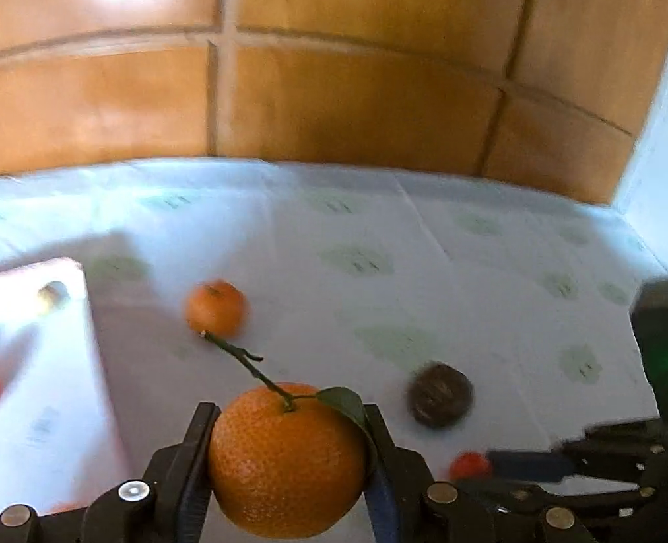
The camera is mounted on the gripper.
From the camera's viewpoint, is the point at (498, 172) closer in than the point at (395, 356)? No.
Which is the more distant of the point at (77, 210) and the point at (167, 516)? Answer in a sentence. Of the point at (77, 210) and the point at (167, 516), the more distant from the viewpoint is the point at (77, 210).
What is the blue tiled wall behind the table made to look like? The tiles on the wall are orange-brown, not blue.
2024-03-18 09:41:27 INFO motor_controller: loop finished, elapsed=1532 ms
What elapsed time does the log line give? The log line gives an elapsed time of 1532 ms.
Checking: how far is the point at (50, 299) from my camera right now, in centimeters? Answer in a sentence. The distance between the camera and the point at (50, 299) comes out to 22.7 cm.
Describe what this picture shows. A table with a pale, green-patterned cloth stands by a wall of glossy brown tiles, with orange fruits, a dark round object and black gripper parts in view.
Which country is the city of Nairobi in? Kenya
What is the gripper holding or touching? It is holding an orange citrus fruit with a stem and a green leaf.
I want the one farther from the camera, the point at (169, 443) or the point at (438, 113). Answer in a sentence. Between the point at (169, 443) and the point at (438, 113), the one lying at greater depth is the point at (438, 113).
